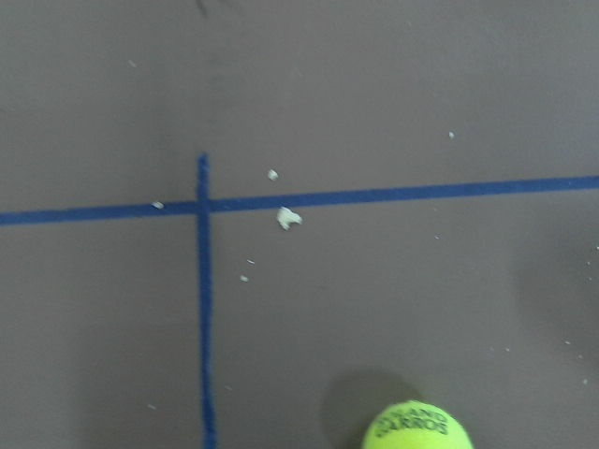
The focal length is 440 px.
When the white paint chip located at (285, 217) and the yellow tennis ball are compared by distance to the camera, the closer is the yellow tennis ball.
